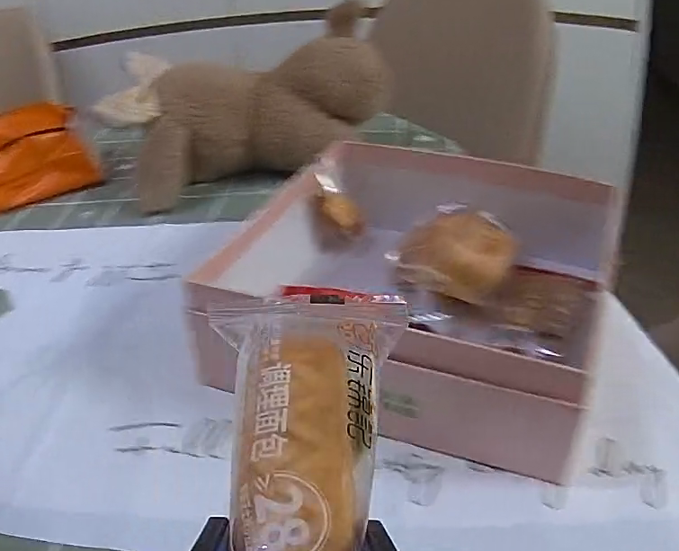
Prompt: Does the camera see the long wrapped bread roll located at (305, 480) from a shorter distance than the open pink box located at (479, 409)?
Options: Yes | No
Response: Yes

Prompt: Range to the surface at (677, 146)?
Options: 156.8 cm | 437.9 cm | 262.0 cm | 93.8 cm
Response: 262.0 cm

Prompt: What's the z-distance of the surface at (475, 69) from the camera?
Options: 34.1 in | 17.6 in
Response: 34.1 in

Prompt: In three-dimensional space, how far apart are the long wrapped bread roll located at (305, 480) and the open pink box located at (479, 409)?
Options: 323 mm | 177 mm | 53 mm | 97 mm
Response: 177 mm

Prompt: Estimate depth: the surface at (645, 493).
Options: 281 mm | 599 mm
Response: 281 mm

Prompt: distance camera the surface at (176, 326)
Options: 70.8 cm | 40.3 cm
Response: 40.3 cm

